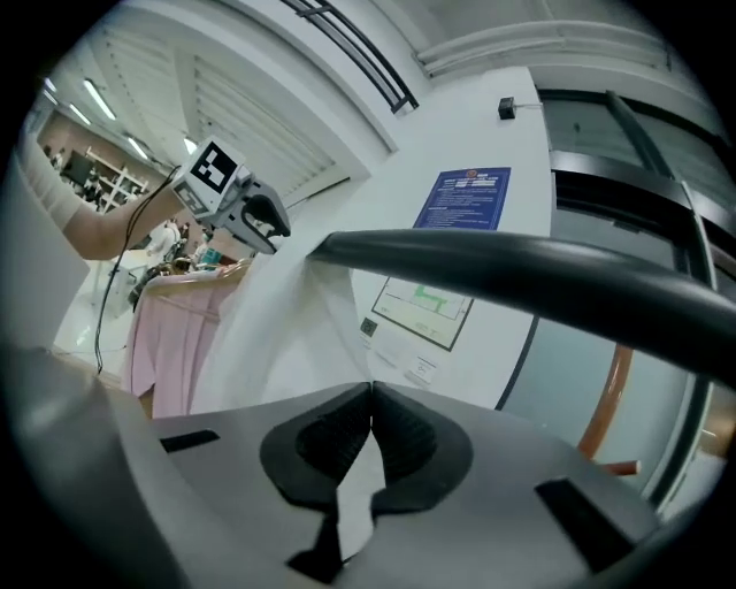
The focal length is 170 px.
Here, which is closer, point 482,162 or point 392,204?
point 482,162

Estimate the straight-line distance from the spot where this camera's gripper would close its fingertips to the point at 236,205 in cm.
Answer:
29.1

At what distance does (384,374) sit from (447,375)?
0.587 feet

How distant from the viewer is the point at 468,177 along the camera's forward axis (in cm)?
53.9

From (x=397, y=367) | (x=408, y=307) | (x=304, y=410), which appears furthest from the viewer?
(x=408, y=307)

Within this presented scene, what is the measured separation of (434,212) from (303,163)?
1.920 m

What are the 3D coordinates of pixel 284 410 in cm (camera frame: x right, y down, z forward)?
(-3.9, 5.1, 6.5)

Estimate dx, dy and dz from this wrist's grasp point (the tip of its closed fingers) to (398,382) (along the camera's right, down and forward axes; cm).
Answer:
(7.8, 17.8, 33.1)

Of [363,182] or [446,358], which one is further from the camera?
[363,182]

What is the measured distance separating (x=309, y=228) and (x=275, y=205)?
1.290m

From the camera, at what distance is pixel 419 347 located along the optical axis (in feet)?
1.449

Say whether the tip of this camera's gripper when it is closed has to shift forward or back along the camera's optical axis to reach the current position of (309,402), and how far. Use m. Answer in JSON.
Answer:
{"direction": "back", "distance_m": 0.031}

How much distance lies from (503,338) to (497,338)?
1.3cm

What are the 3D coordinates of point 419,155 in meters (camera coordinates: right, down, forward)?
(0.270, -0.810, 0.818)

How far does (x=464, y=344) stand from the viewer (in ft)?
1.238

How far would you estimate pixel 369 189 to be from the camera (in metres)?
1.001

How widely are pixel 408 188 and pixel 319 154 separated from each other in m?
1.343

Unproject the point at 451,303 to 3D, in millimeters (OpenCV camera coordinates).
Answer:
(209, 17, 434)

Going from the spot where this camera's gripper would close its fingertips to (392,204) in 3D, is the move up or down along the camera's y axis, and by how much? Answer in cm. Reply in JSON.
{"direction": "up", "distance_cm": 49.7}

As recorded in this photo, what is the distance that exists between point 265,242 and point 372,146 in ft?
4.083

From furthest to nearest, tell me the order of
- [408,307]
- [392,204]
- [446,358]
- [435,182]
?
[392,204]
[435,182]
[408,307]
[446,358]

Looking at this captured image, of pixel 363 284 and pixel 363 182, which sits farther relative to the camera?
pixel 363 182

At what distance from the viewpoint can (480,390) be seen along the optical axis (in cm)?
31.8

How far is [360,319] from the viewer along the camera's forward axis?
0.609 m

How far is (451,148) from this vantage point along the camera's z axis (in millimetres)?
669

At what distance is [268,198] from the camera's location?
0.796 feet

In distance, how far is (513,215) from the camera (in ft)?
1.293
